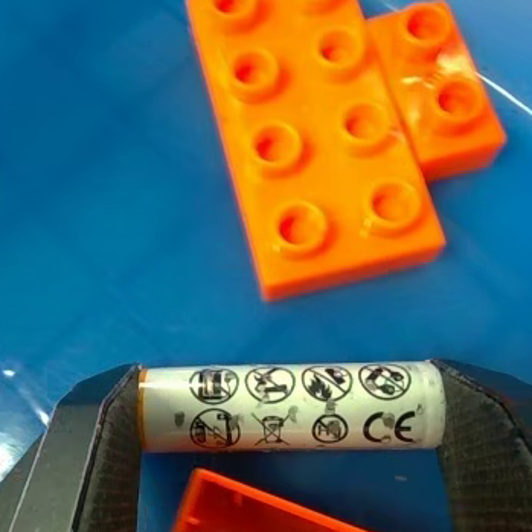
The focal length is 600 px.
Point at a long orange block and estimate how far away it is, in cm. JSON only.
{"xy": [334, 198], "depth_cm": 10.7}
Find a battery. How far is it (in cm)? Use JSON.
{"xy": [310, 404], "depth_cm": 9.8}
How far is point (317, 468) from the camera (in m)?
0.105
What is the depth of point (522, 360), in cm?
10.6
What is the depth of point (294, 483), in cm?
10.5
